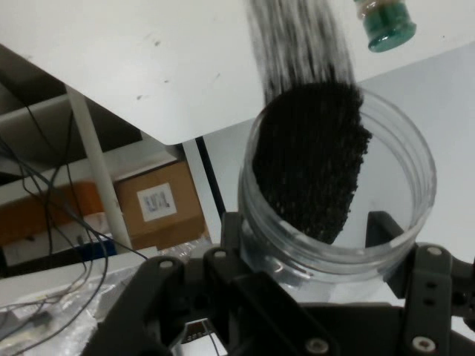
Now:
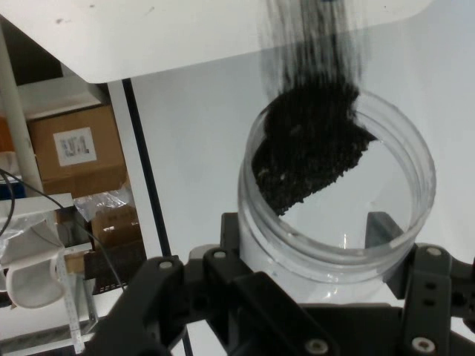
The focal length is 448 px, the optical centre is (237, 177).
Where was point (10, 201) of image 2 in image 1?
[104, 259]
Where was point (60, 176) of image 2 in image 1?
[145, 230]
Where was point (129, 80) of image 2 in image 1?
[201, 138]
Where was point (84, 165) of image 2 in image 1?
[166, 218]
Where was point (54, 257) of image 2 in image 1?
hidden
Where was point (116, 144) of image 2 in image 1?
[193, 196]
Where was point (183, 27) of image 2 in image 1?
[247, 86]
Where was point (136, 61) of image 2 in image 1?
[207, 121]
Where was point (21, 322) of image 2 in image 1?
out of view
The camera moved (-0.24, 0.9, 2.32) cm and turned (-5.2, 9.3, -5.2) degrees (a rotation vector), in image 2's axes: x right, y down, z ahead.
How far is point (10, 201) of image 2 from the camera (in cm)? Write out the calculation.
Match in image 1: (104, 259)
Lens distortion: small
Without the rotation = (104, 259) rotated by (5.2, -9.3, 5.2) degrees = (17, 205)
Shift in x = 17 - 10 = 7 px, too small to triangulate
Depth: about 87.4 cm
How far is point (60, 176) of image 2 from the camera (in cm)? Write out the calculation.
Match in image 1: (145, 230)
Lens distortion: small
Without the rotation = (145, 230) rotated by (5.2, -9.3, 5.2) degrees = (64, 178)
Shift in x = 64 - 60 = 4 px, too small to triangulate
Depth: about 127.6 cm
